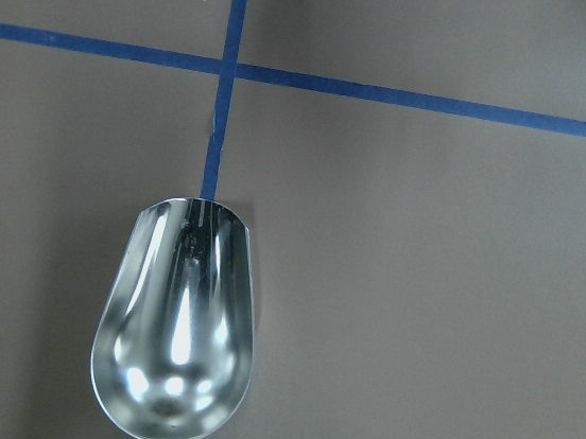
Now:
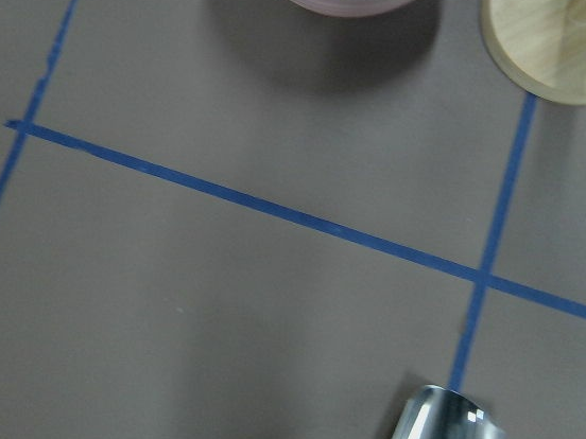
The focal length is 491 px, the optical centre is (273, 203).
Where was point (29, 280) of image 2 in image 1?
out of view
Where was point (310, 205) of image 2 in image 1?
[15, 13]
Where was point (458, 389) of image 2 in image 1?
[212, 197]
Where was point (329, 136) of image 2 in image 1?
out of view
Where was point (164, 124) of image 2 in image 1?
out of view
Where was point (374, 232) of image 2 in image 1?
[96, 34]
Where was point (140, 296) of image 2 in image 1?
out of view
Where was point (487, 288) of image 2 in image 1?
[235, 80]
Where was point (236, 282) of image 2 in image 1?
out of view
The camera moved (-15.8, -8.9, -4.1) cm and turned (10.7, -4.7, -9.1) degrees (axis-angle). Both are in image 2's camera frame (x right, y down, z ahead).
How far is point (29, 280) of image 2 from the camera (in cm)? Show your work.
Same point in image 1: out of view, so can't triangulate
Estimated depth: about 40.5 cm
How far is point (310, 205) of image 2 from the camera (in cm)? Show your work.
Same point in image 1: (15, 13)
Lens distortion: small
With the camera's turn undone = (15, 13) rotated by (-10.7, 4.7, 9.1) degrees = (100, 86)
Disparity in x = 100 - 310 = -210 px
Pixels from centre = 100 - 273 = -173 px
Depth = (focal length * move right - pixels from centre * move ahead) / disparity = (491 * (-15.8) - (-173) * (-4.1)) / (-210) = (-7757.8 - 709.3) / (-210) = -8467.1 / (-210) = 40.3 cm
